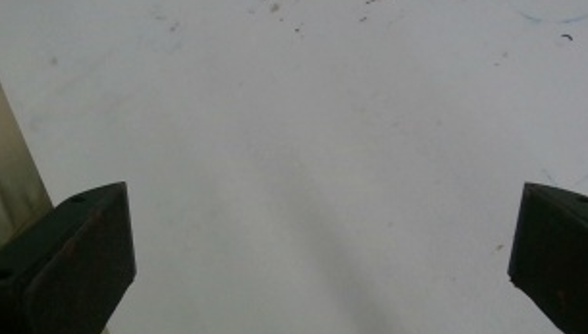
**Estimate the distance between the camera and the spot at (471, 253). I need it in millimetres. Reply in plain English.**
About 210 mm.

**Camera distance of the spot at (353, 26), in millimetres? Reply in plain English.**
257 mm.

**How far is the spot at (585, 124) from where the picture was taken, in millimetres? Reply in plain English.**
The camera is 222 mm from the spot at (585, 124).

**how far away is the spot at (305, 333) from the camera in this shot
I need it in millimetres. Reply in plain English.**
208 mm from the camera.

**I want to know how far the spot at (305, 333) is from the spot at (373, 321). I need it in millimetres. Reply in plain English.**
approx 34 mm

